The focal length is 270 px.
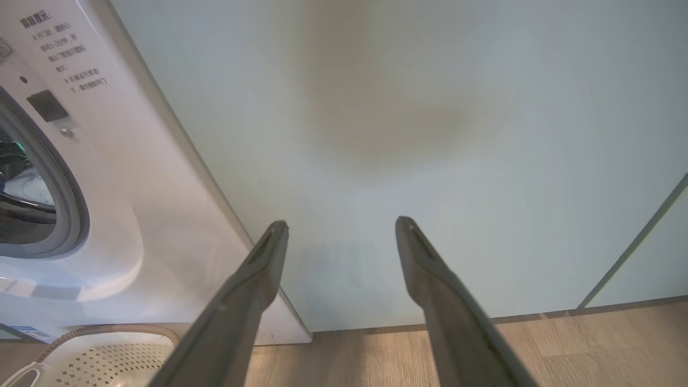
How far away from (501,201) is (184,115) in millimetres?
270

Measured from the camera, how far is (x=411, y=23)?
0.15 m

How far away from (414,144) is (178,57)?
0.17 meters

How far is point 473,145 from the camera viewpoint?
0.20 metres

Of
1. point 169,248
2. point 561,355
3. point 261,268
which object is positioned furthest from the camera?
point 561,355

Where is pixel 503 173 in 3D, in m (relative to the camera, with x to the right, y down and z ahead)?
(0.135, -0.016, 0.219)

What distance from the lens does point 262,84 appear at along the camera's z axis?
16.9cm

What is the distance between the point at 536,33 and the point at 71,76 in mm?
290

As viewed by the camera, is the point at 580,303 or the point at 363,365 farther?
the point at 363,365

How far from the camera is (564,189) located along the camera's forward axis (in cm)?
22.9

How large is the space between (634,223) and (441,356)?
33.6 cm

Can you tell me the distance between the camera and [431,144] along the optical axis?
0.20m

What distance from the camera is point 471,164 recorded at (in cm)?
21.3

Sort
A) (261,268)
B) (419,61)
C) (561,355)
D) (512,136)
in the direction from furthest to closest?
(561,355)
(512,136)
(419,61)
(261,268)

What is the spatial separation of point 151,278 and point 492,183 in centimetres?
39.3

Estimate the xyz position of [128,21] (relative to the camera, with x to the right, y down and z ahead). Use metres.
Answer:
(-0.122, -0.098, 0.143)

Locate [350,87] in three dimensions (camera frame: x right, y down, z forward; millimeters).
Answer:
(5, -69, 172)

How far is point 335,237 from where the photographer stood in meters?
0.27

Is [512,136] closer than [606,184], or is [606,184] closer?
[512,136]

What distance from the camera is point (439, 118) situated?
18.6 cm

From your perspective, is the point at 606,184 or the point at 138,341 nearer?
the point at 606,184

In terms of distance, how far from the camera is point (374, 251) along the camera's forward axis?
0.946ft

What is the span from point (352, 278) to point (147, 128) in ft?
0.84
